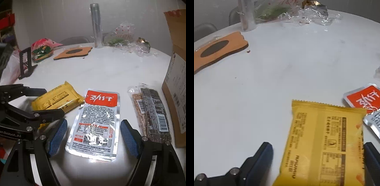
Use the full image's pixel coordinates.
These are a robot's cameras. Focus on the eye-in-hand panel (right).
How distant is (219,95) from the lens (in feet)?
0.638

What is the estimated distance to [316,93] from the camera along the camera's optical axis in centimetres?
16.9

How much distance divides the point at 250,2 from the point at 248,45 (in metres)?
0.193

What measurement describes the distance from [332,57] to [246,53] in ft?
0.595

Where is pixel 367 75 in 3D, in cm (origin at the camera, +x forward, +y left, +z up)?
(18.8, -12.8, 3.2)

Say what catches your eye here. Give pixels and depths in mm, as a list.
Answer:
- yellow packet [324, 151]: 97 mm

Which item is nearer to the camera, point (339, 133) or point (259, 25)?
point (339, 133)

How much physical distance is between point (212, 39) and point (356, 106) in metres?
0.563

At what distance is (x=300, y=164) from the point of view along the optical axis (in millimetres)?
93

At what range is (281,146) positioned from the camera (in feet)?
0.409

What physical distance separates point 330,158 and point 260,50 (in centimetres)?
25.3

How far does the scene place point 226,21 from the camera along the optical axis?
0.853 m

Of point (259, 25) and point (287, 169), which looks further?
point (259, 25)

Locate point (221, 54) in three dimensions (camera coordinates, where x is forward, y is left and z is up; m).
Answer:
(0.292, 0.166, 0.097)

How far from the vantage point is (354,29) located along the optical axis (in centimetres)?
36.8

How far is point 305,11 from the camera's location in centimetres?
42.4

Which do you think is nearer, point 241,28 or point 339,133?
point 339,133

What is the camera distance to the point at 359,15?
1221 millimetres
